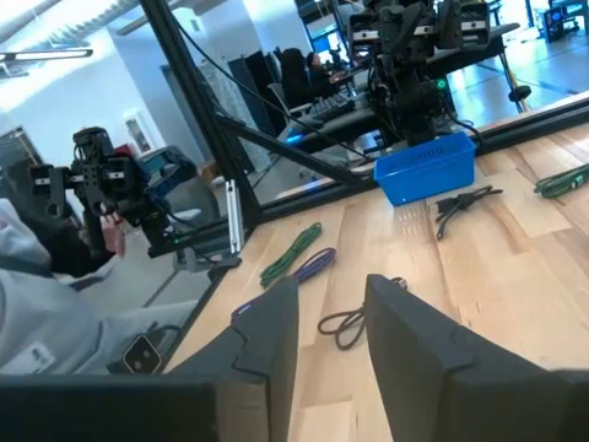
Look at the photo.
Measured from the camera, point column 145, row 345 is 49 cm away.
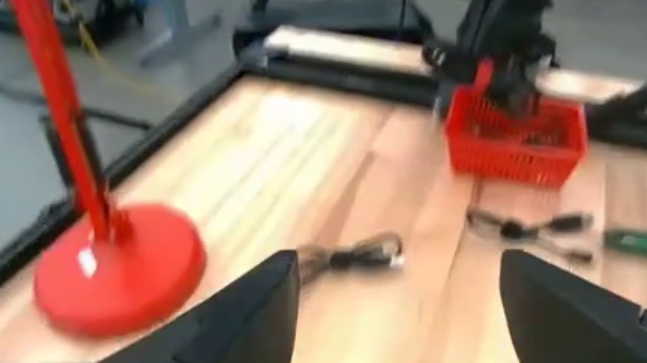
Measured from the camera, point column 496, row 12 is 41 cm away.
